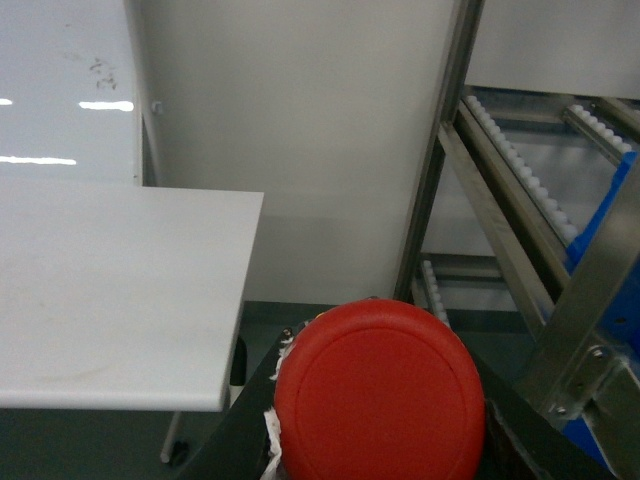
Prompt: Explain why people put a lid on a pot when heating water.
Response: A lid traps the heat so the water boils faster.

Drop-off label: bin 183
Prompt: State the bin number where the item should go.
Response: Bin 183

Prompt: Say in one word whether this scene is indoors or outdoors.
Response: Indoors

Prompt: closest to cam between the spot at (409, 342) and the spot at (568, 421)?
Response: The spot at (409, 342)

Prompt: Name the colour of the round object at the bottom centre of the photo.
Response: Red

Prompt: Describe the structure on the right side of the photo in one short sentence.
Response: It is a metal rack with rows of small white rollers.

